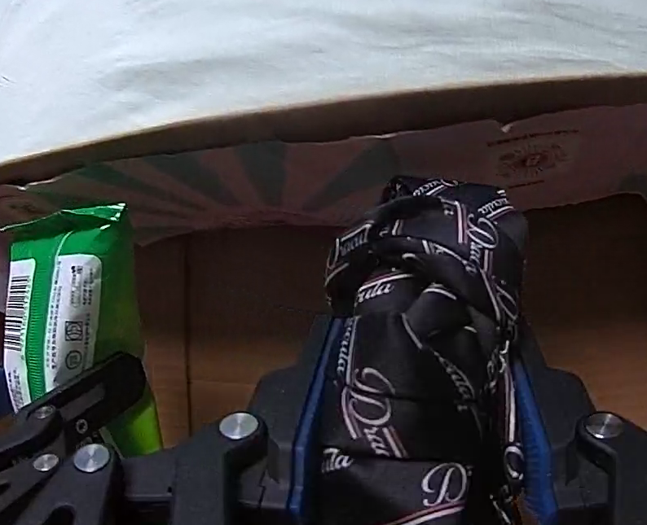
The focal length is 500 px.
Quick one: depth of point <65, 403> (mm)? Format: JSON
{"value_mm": 136}
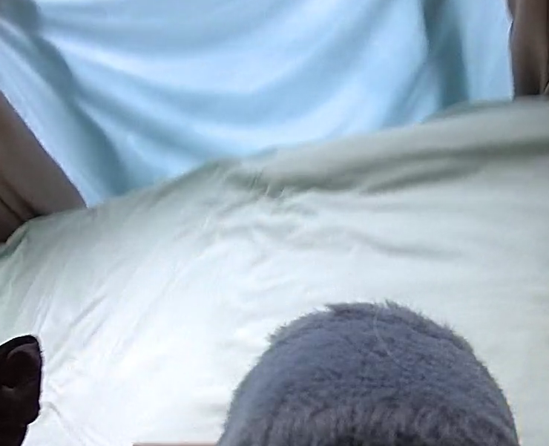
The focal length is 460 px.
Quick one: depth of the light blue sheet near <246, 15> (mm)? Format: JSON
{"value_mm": 932}
